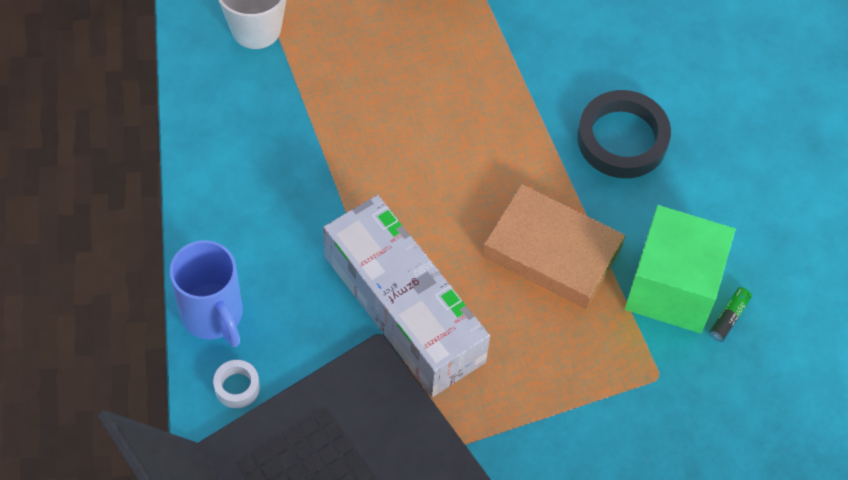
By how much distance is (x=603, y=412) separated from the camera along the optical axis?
1.716 metres

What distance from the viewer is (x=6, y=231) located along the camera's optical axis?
9.179 ft

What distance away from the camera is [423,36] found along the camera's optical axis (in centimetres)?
193.5

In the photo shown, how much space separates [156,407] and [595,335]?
1106mm

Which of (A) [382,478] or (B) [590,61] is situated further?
(B) [590,61]

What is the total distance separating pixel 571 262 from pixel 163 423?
42.92 inches

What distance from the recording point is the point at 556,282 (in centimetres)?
175.6

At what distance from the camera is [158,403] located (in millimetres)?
2656

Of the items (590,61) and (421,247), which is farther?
(590,61)

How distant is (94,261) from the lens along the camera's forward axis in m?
2.776

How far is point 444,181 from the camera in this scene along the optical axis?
1842 millimetres

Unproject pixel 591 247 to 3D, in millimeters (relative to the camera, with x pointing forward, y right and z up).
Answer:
(1773, 184, -8)

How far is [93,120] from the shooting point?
290.9 centimetres

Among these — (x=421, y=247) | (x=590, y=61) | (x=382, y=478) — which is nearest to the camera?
(x=382, y=478)

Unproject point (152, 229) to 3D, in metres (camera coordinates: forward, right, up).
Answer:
(2.808, -0.472, 0.018)

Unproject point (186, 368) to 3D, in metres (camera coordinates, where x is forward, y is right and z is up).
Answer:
(1.726, -0.254, -0.137)

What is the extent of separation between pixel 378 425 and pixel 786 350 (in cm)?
45.2

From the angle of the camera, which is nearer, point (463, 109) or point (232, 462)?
point (232, 462)

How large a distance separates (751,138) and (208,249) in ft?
2.126

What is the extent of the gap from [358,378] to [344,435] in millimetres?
66

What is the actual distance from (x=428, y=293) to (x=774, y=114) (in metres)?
0.499

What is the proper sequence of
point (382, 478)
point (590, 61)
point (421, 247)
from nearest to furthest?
point (382, 478) < point (421, 247) < point (590, 61)

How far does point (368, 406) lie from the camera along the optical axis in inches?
66.87
